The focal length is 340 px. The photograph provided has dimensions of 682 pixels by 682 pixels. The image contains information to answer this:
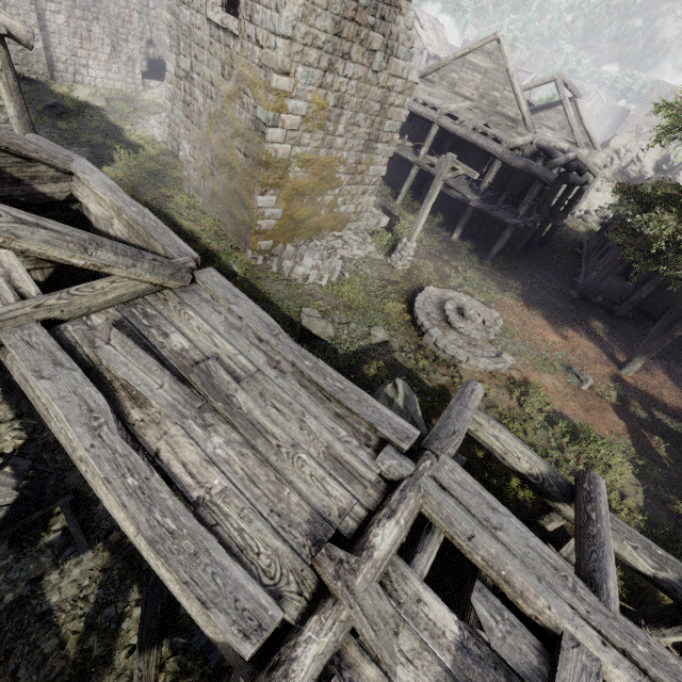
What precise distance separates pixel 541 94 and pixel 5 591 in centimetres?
8669

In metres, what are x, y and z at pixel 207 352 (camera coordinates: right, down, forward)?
(-1.83, 0.15, 4.66)

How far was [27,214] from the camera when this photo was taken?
3.54 metres

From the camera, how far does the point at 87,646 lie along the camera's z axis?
5504mm

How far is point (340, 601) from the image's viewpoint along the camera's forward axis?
2.94 metres

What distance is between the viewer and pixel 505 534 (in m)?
3.82

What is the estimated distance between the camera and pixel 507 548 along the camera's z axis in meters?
3.70

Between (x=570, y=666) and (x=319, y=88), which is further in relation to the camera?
(x=319, y=88)

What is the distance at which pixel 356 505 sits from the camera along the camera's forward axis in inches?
147

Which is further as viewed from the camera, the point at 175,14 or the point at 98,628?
the point at 175,14

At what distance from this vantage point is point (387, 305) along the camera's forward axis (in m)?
12.7

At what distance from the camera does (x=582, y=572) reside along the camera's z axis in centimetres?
397

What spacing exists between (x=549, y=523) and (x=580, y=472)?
118 centimetres

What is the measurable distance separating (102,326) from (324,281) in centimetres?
933

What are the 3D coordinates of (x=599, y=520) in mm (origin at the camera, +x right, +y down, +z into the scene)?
(3496, 2429, 4613)

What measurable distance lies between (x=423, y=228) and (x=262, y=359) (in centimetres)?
1732

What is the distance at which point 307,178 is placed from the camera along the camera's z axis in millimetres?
12172

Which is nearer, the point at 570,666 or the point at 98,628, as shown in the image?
the point at 570,666

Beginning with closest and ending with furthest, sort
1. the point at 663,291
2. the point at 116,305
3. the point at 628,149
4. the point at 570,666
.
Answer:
the point at 570,666 → the point at 116,305 → the point at 663,291 → the point at 628,149

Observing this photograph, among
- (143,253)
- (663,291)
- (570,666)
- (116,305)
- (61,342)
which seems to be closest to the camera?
(570,666)

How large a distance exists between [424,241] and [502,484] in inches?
539

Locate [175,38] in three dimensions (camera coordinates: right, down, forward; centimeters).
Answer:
(-728, -1327, 1498)

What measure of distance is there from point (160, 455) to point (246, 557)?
1.36m
